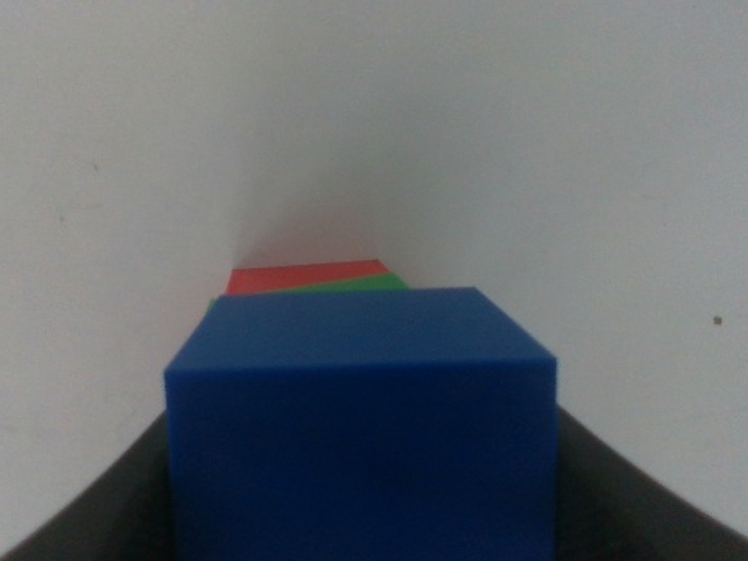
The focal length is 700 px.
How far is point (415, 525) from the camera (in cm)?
9.6
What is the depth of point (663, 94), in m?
0.246
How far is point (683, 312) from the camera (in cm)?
25.8
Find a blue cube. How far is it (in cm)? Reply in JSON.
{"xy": [362, 421], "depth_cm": 9.5}
